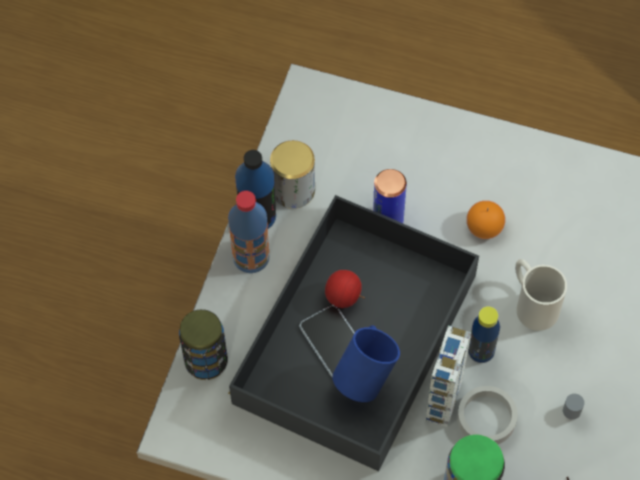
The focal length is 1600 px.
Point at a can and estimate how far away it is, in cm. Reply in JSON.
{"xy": [390, 194], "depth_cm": 258.9}
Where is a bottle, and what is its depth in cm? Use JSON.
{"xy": [484, 335], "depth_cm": 250.7}
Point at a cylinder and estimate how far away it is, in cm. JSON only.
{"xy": [573, 406], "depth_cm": 252.0}
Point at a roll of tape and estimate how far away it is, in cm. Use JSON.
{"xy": [488, 393], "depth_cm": 255.7}
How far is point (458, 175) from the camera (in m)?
2.759
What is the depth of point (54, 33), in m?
3.678
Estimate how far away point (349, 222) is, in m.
2.707
